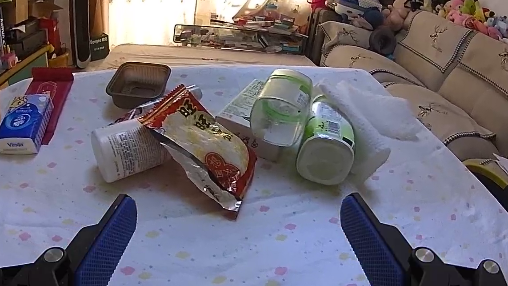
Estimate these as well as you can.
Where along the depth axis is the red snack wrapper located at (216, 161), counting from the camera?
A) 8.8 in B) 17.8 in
A)
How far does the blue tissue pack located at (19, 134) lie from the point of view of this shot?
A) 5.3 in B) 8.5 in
B)
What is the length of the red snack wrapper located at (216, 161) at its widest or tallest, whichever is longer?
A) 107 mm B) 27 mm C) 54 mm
A)
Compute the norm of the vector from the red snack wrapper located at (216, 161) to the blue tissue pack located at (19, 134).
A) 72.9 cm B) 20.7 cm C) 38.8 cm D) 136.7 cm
B)
